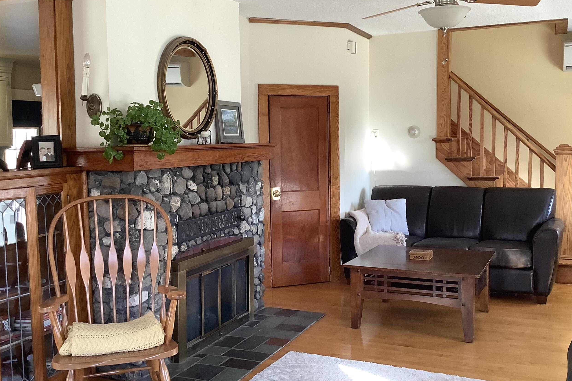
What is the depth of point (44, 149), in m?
3.587
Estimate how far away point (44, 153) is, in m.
3.587
